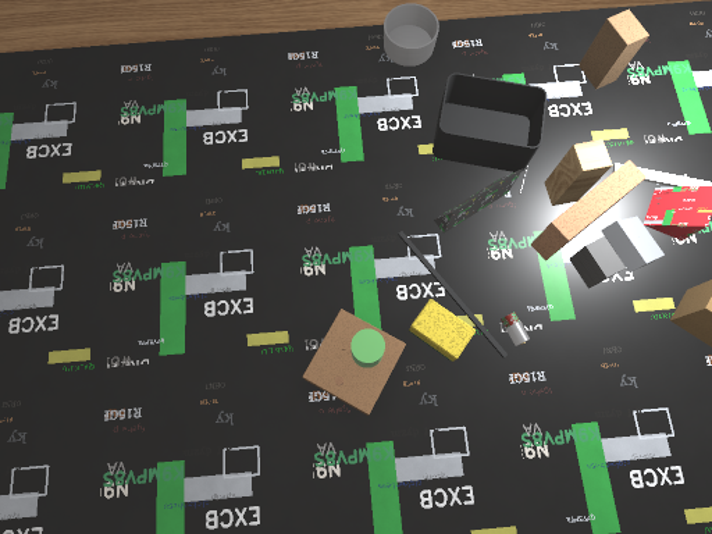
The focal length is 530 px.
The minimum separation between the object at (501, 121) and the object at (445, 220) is 21 millimeters.
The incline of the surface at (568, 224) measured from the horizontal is 0 deg.
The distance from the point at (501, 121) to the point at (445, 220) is 254 millimeters.
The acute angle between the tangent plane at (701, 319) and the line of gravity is 0 deg.
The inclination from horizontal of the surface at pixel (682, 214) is 45 deg.
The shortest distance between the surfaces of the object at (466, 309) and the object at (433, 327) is 15 millimeters.
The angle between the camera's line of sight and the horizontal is 73 deg.
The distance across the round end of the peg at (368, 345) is 48 millimeters.
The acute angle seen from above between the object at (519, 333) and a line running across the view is 65 deg.
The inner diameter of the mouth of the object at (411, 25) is 98 millimeters.
